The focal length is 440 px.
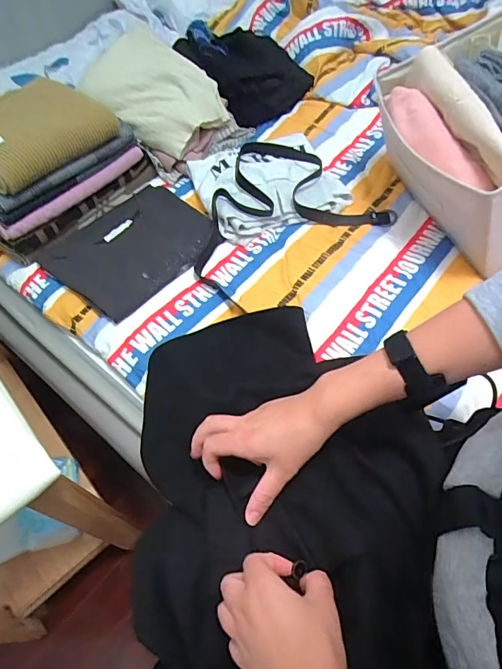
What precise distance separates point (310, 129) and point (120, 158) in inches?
17.15

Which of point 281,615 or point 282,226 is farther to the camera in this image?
point 282,226

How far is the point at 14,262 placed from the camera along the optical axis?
0.81 m

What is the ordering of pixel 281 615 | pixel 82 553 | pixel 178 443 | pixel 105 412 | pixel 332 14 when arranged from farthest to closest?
1. pixel 332 14
2. pixel 82 553
3. pixel 105 412
4. pixel 178 443
5. pixel 281 615

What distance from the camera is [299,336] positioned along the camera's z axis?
0.66 meters

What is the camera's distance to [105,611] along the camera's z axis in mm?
904

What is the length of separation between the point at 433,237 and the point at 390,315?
0.655ft

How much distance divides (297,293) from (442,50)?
45.3 centimetres

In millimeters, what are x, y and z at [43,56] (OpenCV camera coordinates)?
(-553, -741, 1160)

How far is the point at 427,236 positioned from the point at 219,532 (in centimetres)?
62.0

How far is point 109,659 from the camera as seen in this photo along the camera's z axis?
2.802ft

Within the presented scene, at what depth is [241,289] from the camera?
749 mm

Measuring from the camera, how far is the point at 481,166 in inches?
25.03

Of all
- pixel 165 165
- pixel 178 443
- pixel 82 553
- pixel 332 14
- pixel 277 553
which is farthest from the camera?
pixel 332 14

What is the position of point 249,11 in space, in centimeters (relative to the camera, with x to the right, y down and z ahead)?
(-0.5, -91.6, 123.7)

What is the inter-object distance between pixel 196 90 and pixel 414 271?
1.932 ft

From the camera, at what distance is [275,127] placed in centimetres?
102.1

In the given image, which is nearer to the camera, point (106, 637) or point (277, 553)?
point (277, 553)

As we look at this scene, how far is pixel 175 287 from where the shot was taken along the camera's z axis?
2.457ft

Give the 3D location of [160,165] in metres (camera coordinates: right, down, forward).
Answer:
(-0.192, -0.356, 0.921)

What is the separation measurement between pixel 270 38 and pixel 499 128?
707mm

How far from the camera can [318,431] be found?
0.41 meters

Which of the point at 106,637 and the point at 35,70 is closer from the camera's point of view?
the point at 106,637
